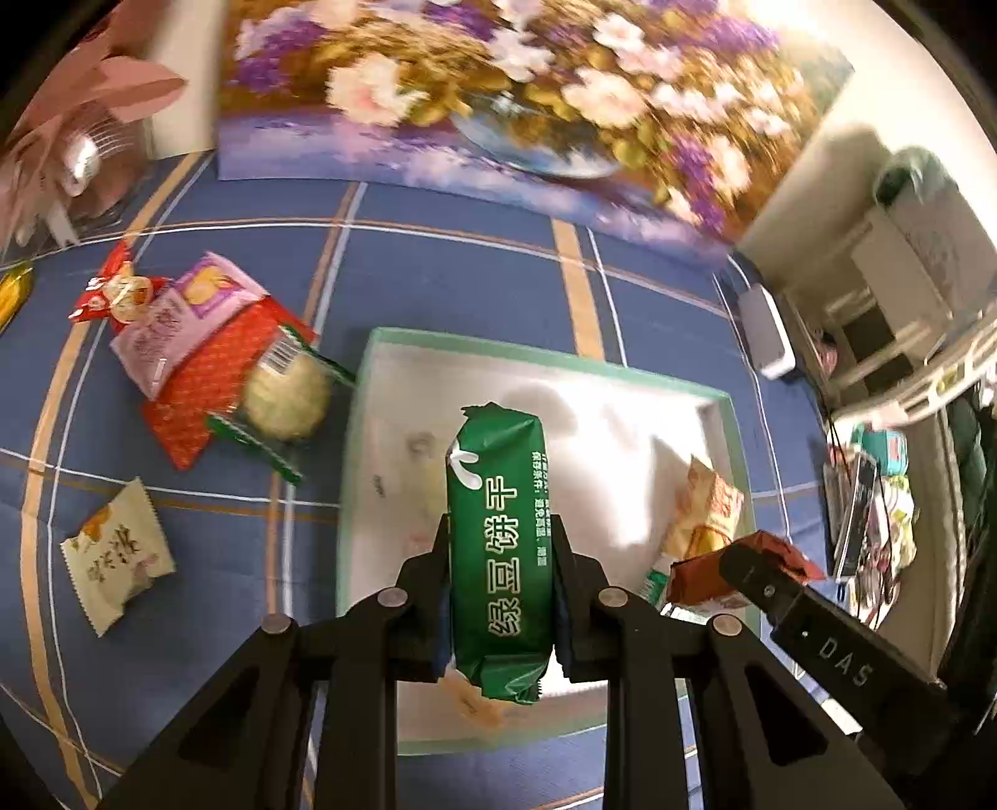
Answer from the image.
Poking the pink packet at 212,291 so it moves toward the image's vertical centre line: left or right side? left
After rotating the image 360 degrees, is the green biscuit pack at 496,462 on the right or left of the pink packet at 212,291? right
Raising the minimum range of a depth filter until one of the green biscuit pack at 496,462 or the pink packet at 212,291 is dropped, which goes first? the green biscuit pack
